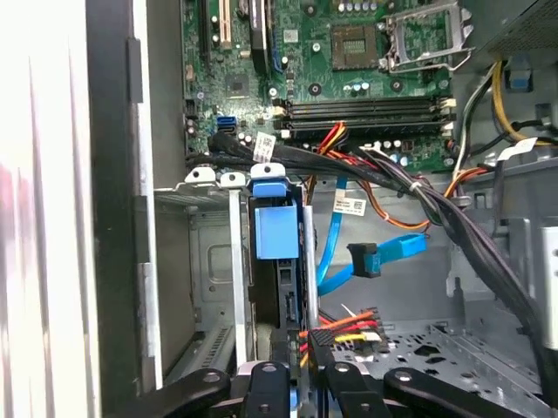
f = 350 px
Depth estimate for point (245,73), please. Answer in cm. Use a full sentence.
The depth of point (245,73) is 31.7 centimetres.
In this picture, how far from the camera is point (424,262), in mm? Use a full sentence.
In camera coordinates, point (424,262) has a depth of 328 millimetres.
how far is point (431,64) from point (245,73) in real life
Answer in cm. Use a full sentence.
The vector from point (245,73) to point (431,64) has a length of 16.7 centimetres.
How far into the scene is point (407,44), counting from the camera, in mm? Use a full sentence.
Relative to the camera, point (407,44) sits at a depth of 316 millimetres.
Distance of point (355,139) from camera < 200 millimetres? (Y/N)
N
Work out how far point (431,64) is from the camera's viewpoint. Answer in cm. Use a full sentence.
Seen from the camera, point (431,64) lies at a depth of 30.5 centimetres.
